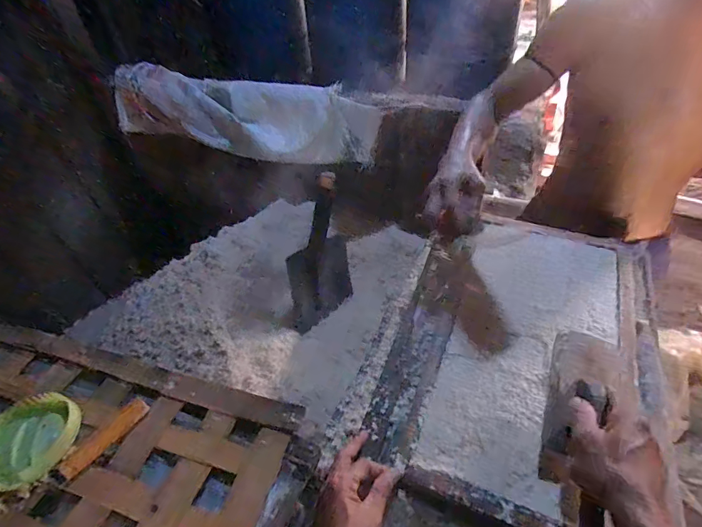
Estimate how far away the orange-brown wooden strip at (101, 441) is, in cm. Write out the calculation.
Opposite edges: (54, 480), (145, 402)
True size ≈ 14.2 cm
Size in the image = √((145 − 54)² + (480 − 402)²) = 120 px
Focal length ≈ 430 px
Depth = focal length × true size ÷ size in the image = 430 × 14.2 ÷ 120 = 50.9 cm
